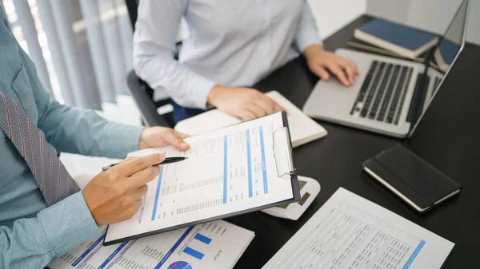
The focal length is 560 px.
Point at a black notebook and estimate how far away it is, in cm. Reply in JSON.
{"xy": [411, 178], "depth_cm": 84.9}
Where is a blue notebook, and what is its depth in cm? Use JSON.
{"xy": [396, 37], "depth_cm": 121.0}
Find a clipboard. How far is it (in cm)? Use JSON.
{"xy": [281, 171], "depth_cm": 74.1}
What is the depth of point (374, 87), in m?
1.05
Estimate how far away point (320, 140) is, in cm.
95.1
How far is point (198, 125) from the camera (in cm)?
97.1
